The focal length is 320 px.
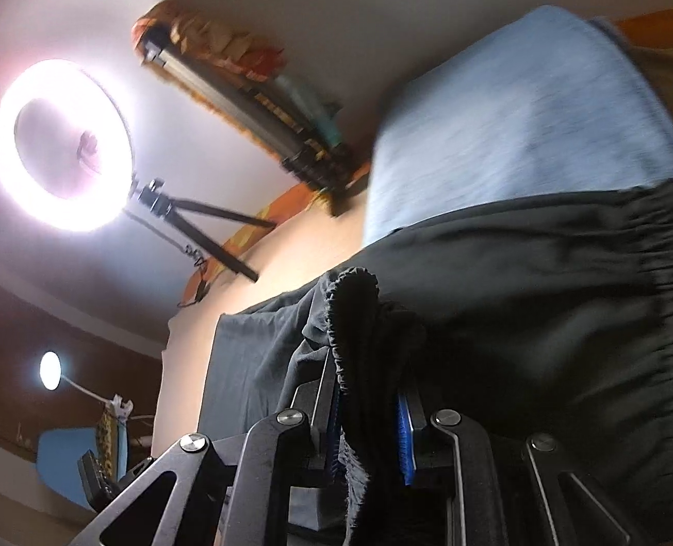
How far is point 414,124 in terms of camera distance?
0.26 m

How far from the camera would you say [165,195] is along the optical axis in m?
0.38

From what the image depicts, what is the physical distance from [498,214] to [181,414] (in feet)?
1.83

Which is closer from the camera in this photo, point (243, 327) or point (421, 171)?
point (421, 171)

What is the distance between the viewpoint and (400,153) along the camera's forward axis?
25.6 cm

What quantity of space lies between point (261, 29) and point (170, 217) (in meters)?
0.26

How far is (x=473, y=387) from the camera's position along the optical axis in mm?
120

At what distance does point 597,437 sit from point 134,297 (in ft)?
4.03

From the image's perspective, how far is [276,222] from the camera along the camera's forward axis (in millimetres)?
461

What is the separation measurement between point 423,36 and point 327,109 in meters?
0.13

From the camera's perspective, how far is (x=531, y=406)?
97 mm

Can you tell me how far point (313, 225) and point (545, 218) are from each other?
11.10 inches

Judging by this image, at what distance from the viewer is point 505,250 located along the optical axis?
0.417 feet

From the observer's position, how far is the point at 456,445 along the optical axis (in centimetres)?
6.4

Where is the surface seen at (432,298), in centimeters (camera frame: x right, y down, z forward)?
(4.5, 1.2, 14.4)

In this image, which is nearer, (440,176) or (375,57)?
(440,176)

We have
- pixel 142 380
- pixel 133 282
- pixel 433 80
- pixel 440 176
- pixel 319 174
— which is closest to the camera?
pixel 440 176

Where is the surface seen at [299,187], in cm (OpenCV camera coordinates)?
(-5.5, -12.6, 45.8)

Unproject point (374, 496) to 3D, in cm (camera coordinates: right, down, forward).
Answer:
(1.2, 8.0, 9.2)

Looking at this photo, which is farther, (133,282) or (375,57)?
(133,282)

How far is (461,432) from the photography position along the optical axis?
67 mm

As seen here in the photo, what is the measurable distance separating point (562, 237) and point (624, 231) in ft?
0.10

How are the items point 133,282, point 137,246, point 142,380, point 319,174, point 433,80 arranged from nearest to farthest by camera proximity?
point 433,80, point 319,174, point 137,246, point 133,282, point 142,380
